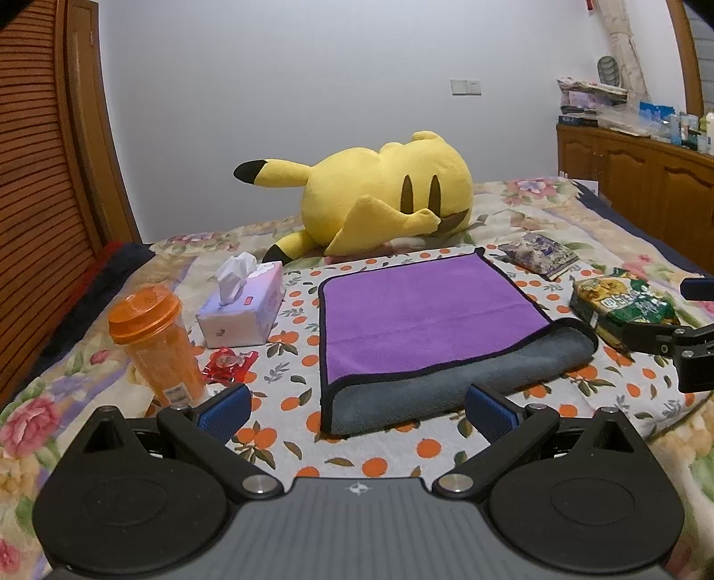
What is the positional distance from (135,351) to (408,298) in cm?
35.5

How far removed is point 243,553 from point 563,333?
14.25 inches

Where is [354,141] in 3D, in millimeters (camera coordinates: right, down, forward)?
(-30, -851, 1537)

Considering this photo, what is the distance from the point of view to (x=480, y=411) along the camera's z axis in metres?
0.122

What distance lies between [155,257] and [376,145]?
1229 millimetres

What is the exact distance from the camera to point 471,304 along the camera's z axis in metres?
0.435

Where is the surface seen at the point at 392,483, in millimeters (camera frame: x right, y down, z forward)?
(6, 35, 61)

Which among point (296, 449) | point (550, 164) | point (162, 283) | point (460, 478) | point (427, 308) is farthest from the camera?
point (550, 164)

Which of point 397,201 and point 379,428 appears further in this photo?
point 397,201

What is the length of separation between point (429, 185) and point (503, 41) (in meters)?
1.511

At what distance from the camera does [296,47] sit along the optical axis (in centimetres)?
124.8

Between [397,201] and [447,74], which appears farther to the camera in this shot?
[447,74]

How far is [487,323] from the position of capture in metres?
0.393

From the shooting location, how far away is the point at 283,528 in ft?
0.153

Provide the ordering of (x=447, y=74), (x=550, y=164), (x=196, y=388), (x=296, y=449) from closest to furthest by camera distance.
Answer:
(x=296, y=449) → (x=196, y=388) → (x=447, y=74) → (x=550, y=164)

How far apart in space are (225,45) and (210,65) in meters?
0.132

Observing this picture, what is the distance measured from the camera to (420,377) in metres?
0.312

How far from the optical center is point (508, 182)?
0.980m

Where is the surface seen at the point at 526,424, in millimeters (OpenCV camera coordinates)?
(48, 33, 83)

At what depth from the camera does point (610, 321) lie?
31.5cm

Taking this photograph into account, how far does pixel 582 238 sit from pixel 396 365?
1.901 feet

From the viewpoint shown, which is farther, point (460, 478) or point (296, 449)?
point (296, 449)

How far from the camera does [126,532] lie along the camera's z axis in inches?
1.42
